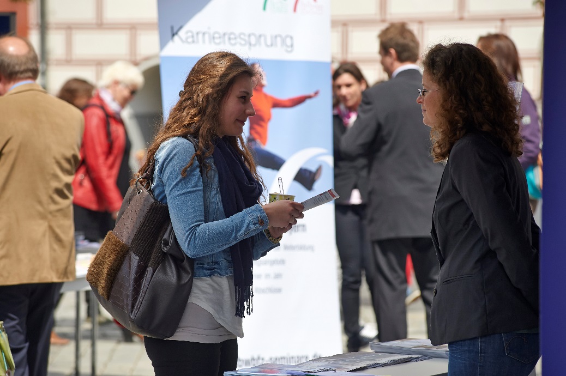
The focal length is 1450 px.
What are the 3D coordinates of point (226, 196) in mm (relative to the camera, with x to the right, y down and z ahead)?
(-180, 27, 4586)

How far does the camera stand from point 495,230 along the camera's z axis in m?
3.85

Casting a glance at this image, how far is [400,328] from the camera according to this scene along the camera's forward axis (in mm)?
9305

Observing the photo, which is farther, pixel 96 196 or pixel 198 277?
pixel 96 196

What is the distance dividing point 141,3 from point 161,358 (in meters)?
16.3

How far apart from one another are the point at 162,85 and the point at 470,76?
3.72m

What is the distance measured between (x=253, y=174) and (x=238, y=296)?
74 cm

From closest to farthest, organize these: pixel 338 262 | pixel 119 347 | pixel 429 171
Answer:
pixel 429 171 < pixel 119 347 < pixel 338 262

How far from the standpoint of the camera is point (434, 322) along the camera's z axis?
13.4 feet

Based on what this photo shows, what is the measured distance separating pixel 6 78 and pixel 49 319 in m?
1.29

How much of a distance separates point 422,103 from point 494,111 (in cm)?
35

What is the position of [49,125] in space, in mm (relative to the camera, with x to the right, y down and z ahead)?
(-1151, -308, 7176)

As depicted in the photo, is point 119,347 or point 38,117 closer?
point 38,117

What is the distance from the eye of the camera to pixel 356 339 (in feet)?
35.4

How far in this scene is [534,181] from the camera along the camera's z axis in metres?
9.68

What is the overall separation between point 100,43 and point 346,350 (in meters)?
10.7

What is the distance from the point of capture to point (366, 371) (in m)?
4.36

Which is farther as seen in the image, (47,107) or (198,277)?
(47,107)

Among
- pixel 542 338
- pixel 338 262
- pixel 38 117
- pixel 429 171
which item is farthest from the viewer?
pixel 338 262

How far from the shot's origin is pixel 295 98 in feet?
26.9

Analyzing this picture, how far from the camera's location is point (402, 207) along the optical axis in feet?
30.0

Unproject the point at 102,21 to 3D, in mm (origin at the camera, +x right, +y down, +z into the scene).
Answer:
(-2562, -2361, 20594)

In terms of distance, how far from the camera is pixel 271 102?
8.09 meters
